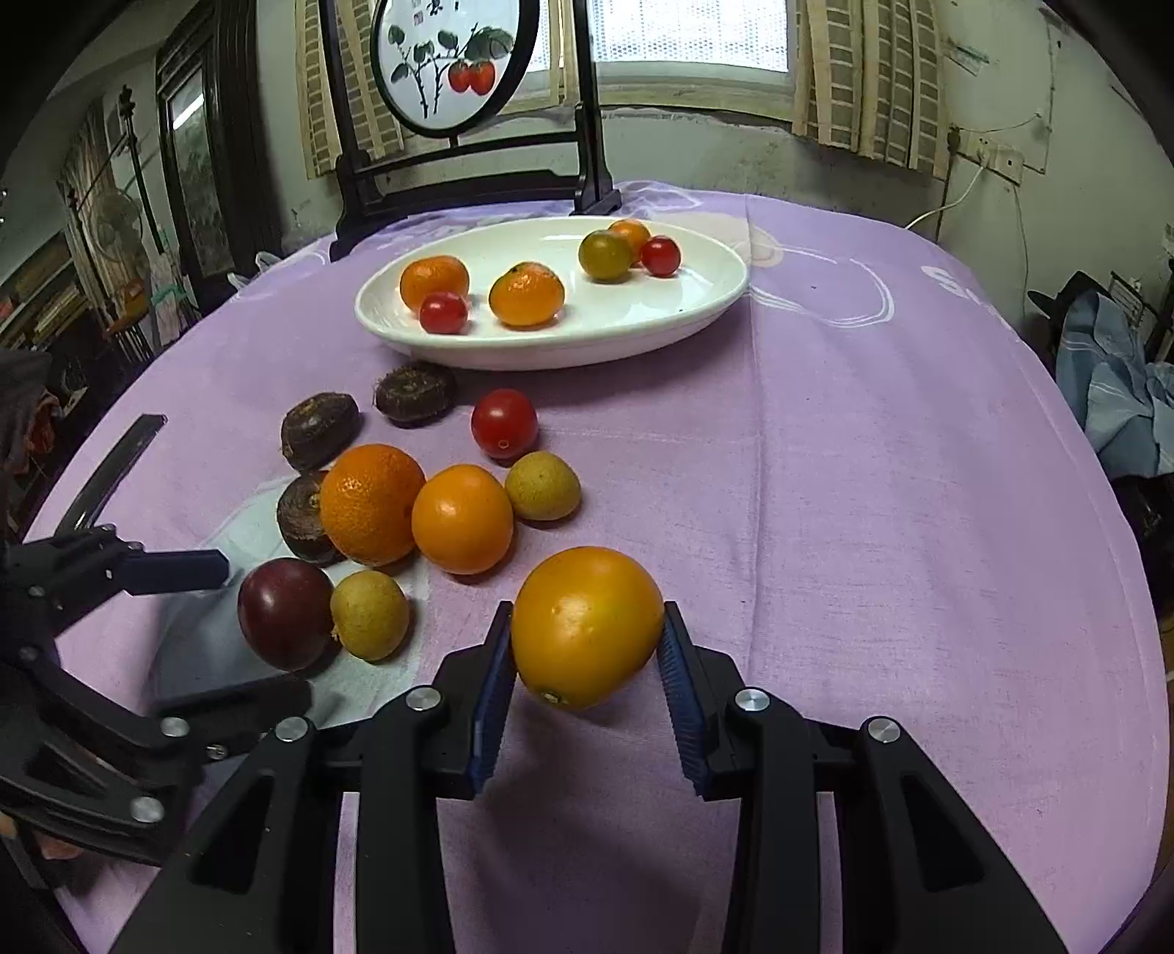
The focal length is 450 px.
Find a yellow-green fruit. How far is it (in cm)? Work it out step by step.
Location: (540, 485)
Opposite edges: (528, 454), (556, 519)
Apparent size = sqrt((556 - 528)**2 + (519 - 454)**2) = 71 px
True size ~ 2.5 cm
Distance = focal length * true size / apparent size = 450 * 2.5 / 71 = 15.8 cm
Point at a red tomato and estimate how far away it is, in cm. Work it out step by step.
Location: (503, 422)
Opposite edges: (476, 440), (532, 406)
Apparent size = sqrt((532 - 476)**2 + (440 - 406)**2) = 66 px
True size ~ 2.7 cm
Distance = focal length * true size / apparent size = 450 * 2.7 / 66 = 18.4 cm
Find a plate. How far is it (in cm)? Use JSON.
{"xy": [588, 336], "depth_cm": 18.2}
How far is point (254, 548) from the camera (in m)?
0.171
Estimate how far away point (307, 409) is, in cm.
19.9
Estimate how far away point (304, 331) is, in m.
0.315
